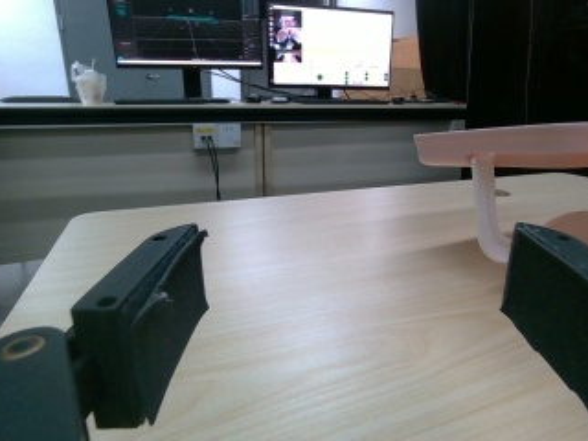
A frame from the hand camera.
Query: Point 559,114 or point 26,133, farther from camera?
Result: point 559,114
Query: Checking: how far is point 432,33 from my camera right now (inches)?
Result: 57.6 inches
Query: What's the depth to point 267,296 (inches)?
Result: 11.4 inches
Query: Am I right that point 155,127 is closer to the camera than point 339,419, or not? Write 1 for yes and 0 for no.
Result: 0
